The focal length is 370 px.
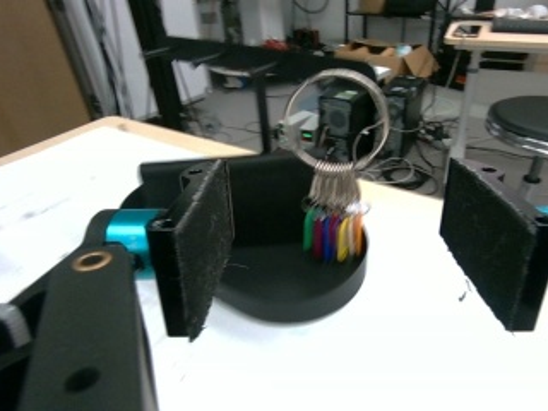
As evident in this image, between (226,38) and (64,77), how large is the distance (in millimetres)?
1472

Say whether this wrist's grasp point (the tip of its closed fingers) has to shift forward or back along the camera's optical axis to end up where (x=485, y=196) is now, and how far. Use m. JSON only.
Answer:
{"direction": "back", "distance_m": 0.025}

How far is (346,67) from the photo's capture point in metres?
0.294

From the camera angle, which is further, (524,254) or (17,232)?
(17,232)

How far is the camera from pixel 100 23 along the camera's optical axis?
1214 millimetres

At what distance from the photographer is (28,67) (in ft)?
5.663

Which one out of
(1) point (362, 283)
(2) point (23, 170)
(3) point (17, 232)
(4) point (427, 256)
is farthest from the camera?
(2) point (23, 170)

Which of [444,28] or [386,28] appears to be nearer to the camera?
[444,28]

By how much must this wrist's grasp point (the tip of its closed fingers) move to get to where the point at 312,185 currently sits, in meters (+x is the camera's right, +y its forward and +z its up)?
(0.017, 0.234, 0.025)

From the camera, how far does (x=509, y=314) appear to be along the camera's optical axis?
0.077m

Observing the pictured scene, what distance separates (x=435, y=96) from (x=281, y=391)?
257.0cm

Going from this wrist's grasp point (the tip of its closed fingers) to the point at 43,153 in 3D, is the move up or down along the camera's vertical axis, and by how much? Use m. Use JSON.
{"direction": "up", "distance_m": 0.094}

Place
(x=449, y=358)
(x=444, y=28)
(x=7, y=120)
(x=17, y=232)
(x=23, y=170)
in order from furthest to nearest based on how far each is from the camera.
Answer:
(x=444, y=28)
(x=7, y=120)
(x=23, y=170)
(x=17, y=232)
(x=449, y=358)

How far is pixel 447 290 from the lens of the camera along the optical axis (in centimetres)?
32.8

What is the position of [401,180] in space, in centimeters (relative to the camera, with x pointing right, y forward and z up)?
(58.7, 166.6, 11.4)

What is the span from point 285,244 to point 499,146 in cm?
189.6

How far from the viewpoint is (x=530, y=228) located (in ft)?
0.226

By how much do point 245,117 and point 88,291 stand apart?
249.3 centimetres

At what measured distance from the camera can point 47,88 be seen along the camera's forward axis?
1.808 meters

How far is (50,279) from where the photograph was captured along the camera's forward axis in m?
0.068

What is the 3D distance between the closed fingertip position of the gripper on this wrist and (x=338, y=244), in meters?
0.249

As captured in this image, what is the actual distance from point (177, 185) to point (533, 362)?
342 mm

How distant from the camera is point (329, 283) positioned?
0.347 m

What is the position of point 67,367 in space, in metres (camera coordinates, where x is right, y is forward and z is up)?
(-0.027, 0.051, -0.021)

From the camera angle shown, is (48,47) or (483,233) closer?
(483,233)

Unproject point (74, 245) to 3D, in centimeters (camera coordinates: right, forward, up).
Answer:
(-22.3, 43.9, -4.5)

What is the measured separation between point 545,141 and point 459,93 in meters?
1.963
